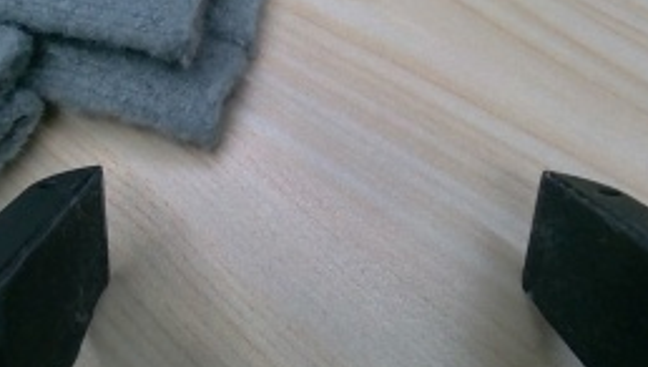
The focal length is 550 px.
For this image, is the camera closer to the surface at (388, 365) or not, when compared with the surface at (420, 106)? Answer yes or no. yes
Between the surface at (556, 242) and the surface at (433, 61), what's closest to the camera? the surface at (556, 242)
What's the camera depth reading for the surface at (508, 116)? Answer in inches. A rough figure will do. 5 inches
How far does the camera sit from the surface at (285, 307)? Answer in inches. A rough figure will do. 4 inches
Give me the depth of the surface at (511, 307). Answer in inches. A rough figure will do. 4 inches
